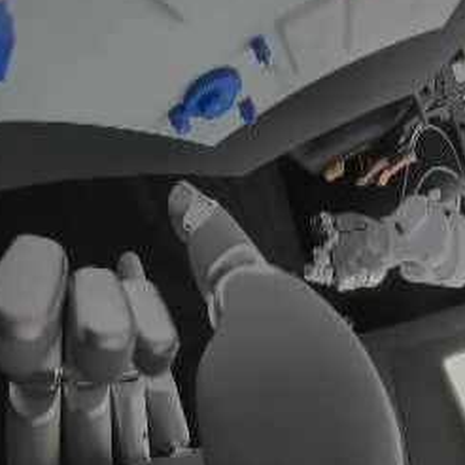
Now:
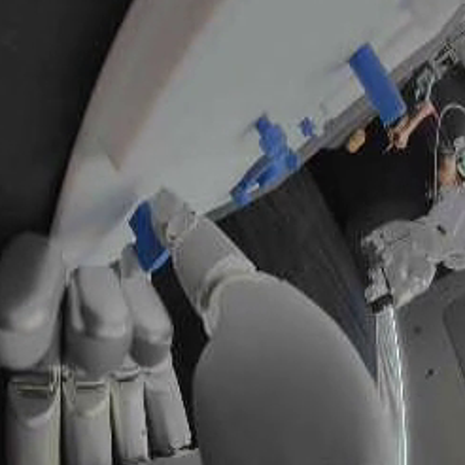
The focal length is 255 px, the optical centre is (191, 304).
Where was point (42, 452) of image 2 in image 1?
moved
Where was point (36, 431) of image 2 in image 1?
moved
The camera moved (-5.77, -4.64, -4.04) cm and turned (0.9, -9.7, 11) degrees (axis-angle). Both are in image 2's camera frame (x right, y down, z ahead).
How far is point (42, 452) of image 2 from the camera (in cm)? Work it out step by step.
Match in image 1: it moved, so can't triangulate
Depth: about 7.4 cm
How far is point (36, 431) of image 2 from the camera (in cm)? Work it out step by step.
Match in image 1: it moved, so can't triangulate
Depth: about 7.3 cm
